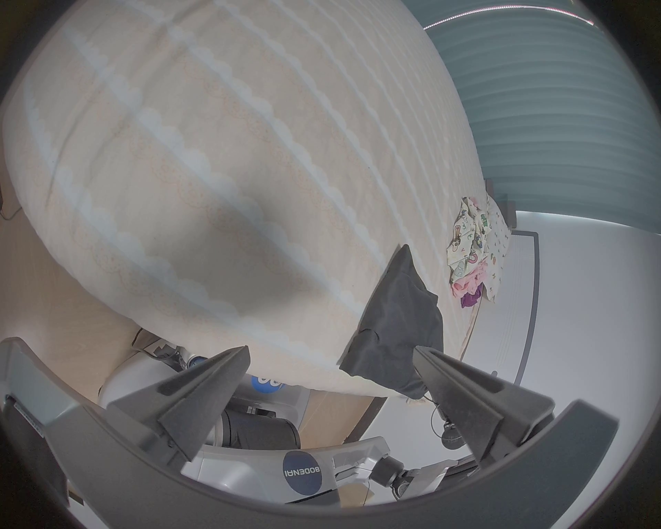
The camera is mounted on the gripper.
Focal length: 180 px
**What's the depth to the spot at 268,186 in metres? No need to be exact. Digits only.**
0.14

**Depth to the spot at 466,268, please. Use metres. No need to be exact. Digits only.**
0.48

**How far from the spot at 448,183 is the spot at 288,262 in metres? No need to be exact. Digits only.**
0.50

**Judge whether the spot at 448,183 lies more than 0.7 m away from the camera.**
no

**How far away does the spot at 443,395 sit from the point where this was shot in metres? No need to be exact. Digits only.**
0.06

**how far is the spot at 392,292 from the spot at 466,268 in real life
Use metres. No need to be exact. Digits only.**
0.41

**What's the camera depth reading for the spot at 473,158 in metres? No need to be exact. Digits only.**
0.71

**Of the spot at 288,262 and the spot at 392,292, is the latter farther from the camera?**
yes

